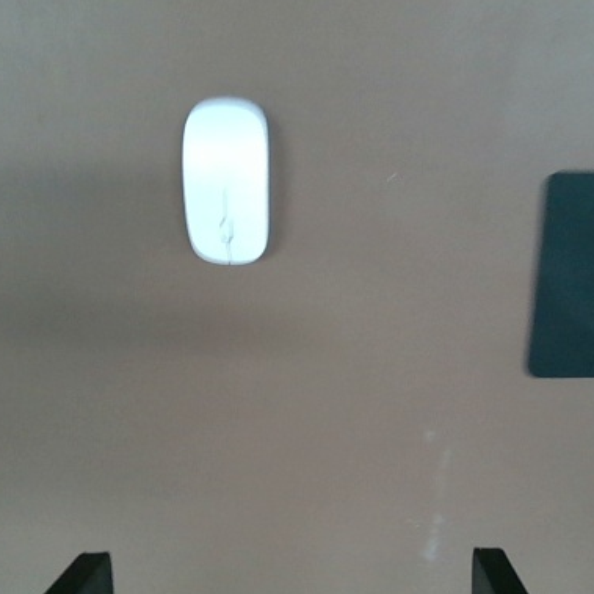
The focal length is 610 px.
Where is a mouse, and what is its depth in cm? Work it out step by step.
Pixel: (226, 179)
Edges: (225, 97), (225, 264)
Span in pixels = 264 - 97 = 167 px
Real span ≈ 11.6 cm
Depth = focal length · real span / span in pixels = 610 · 11.6 / 167 = 42.4 cm
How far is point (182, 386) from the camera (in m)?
0.495
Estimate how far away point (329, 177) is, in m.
0.434
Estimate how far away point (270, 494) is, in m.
0.532
